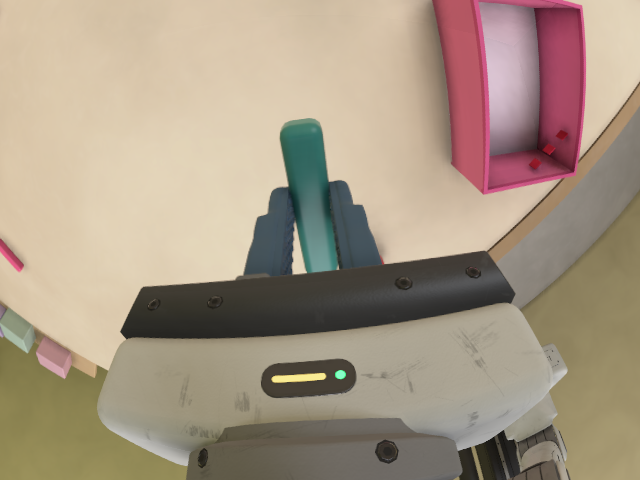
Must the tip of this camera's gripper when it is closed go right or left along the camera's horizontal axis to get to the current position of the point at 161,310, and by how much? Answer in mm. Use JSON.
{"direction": "left", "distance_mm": 40}

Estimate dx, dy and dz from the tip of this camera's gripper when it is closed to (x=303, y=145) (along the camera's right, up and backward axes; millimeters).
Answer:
(-3, 23, 28)

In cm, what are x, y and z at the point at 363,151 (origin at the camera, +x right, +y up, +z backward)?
(5.4, 11.0, -34.4)

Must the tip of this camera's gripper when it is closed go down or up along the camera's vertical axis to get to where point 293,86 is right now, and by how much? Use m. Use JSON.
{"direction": "up", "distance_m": 0.150}

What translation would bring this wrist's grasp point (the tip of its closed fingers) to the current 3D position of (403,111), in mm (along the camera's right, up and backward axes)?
(106, 132, -151)

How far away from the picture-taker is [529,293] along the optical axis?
5.865 ft

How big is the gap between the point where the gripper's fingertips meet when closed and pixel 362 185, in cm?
22.4

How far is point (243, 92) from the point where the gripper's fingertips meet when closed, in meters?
0.21

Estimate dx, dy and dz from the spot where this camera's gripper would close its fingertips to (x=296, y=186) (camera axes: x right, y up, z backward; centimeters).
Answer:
(-0.7, 0.5, 1.5)

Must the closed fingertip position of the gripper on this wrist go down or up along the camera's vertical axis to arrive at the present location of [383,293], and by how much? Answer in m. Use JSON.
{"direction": "down", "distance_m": 0.037}

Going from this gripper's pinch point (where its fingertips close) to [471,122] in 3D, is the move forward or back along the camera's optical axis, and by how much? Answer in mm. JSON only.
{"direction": "forward", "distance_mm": 101}

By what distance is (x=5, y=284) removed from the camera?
46.3 cm

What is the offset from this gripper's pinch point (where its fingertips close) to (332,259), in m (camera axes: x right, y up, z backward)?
(0.013, -0.035, -0.016)

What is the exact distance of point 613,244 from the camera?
1.37 m

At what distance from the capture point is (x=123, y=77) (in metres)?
0.26

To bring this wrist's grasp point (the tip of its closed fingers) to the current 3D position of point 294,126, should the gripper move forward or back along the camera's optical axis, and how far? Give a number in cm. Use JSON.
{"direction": "back", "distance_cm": 3.1}

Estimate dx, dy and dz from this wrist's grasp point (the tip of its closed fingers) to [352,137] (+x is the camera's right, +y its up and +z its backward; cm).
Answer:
(4.5, 10.1, -17.0)

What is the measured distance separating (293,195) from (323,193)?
0.02 metres

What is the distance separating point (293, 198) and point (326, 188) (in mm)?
19

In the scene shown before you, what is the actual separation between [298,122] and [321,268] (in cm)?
9.1
